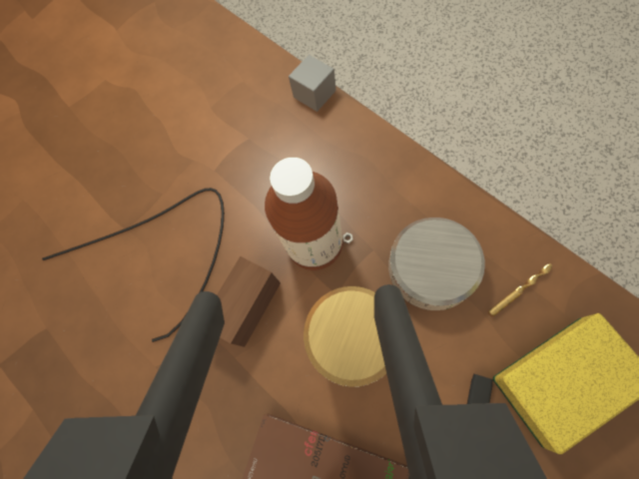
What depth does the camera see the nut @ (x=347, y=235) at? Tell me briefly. From the lens, the nut @ (x=347, y=235) is about 16.2 in away.
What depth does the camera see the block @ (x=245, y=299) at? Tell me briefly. From the lens, the block @ (x=245, y=299) is about 14.0 in away.
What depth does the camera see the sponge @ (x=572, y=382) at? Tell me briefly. From the lens, the sponge @ (x=572, y=382) is about 12.6 in away.
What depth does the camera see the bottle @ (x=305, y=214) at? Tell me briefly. From the lens, the bottle @ (x=305, y=214) is about 11.6 in away.
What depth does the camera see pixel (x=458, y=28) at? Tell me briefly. From the lens, pixel (x=458, y=28) is about 50.3 in away.
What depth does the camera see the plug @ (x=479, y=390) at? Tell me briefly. From the lens, the plug @ (x=479, y=390) is about 13.6 in away.
